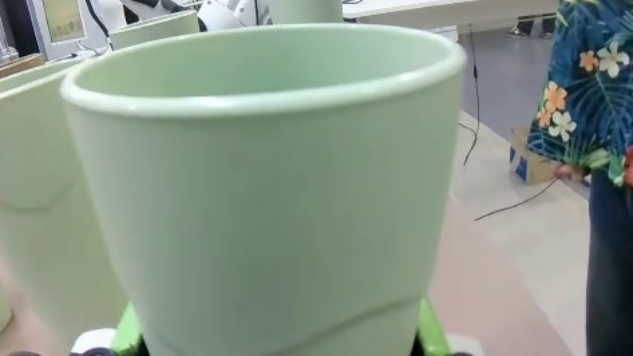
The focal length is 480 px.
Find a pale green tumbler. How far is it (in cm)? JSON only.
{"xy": [268, 165], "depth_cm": 6.1}
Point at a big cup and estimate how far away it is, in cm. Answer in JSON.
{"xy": [6, 131], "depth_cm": 18.2}
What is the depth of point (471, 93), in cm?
320.1
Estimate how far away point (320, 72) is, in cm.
11.8
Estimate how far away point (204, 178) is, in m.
0.063
